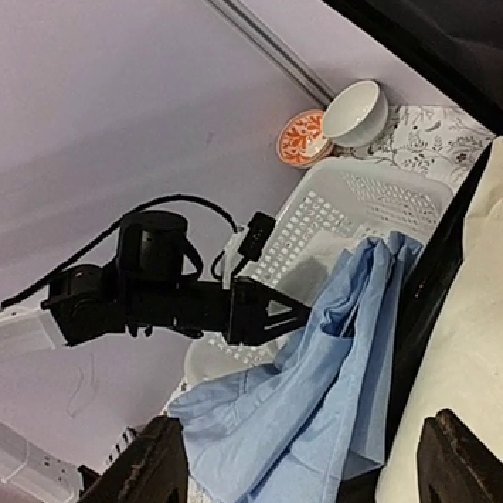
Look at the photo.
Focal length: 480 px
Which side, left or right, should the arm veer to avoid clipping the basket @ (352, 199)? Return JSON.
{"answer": "left"}

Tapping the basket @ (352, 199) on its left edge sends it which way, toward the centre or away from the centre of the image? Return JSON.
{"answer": "away from the centre"}

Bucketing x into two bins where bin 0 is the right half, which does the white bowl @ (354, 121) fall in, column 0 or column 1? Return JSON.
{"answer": "column 0"}

